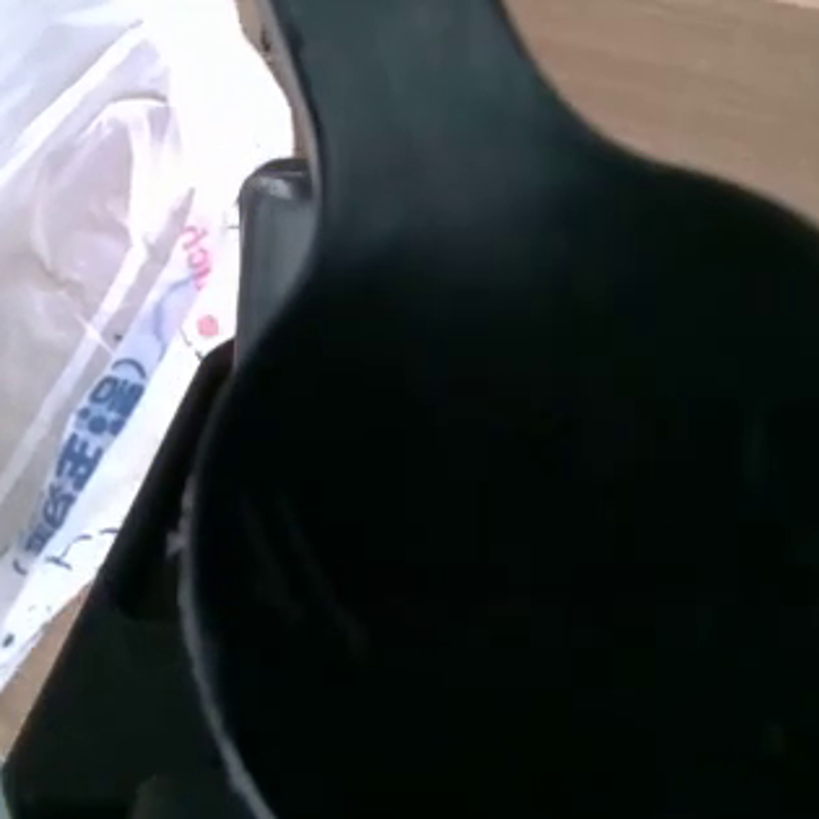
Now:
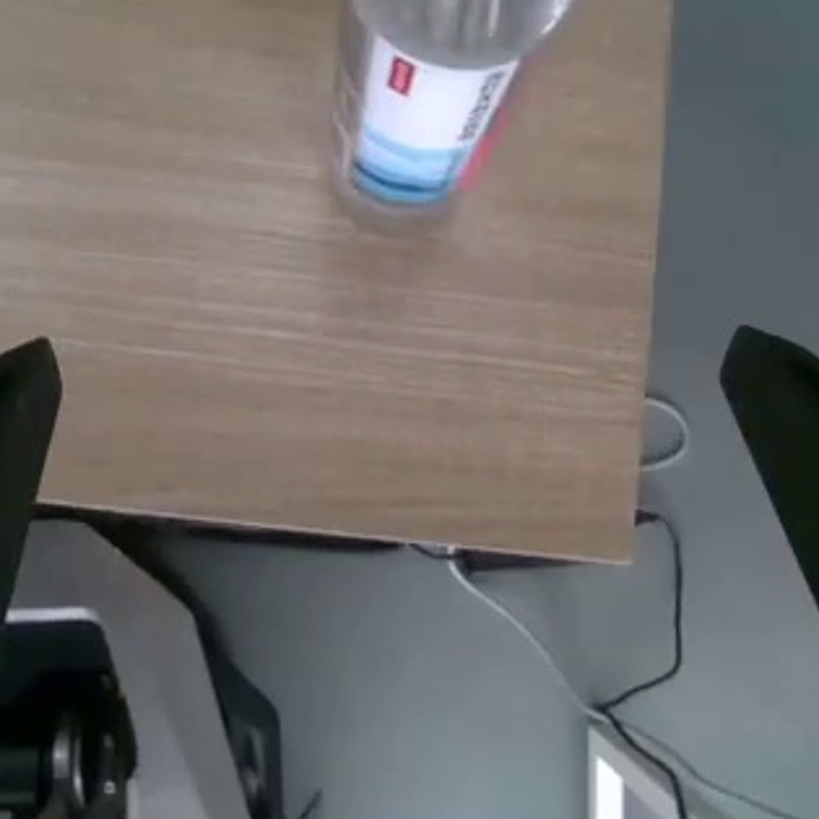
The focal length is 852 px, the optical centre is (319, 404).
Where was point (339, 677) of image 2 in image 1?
out of view
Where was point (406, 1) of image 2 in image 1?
out of view
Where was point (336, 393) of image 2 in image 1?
out of view
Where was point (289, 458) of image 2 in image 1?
out of view
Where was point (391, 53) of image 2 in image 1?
out of view
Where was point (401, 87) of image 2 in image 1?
out of view
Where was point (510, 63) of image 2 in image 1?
out of view
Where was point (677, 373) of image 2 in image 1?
out of view
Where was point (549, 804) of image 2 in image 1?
out of view
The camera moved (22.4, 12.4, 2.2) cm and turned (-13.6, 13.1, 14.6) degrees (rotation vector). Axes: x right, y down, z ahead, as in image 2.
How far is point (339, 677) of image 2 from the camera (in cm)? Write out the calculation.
In image 1: out of view, so can't triangulate
Depth ≈ 108.5 cm
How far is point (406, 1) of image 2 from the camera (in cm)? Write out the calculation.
In image 1: out of view, so can't triangulate
Depth ≈ 19.9 cm
